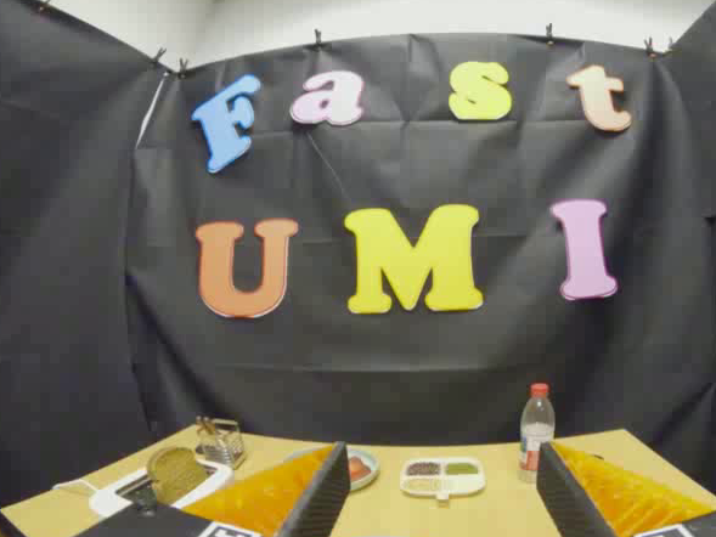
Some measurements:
1. Which is nearer to the camera, would you say: pixel (310, 83) or the toaster at (214, 480)?
The toaster at (214, 480), it seems.
2. So how much further back is pixel (321, 44) than pixel (502, 246), then?
It's 0.177 m farther away.
3. Let me know the depth of pixel (354, 119).
About 1.097 m.
4. Tell me the distance from the viewpoint to pixel (314, 282).
Maybe 1.065 m.
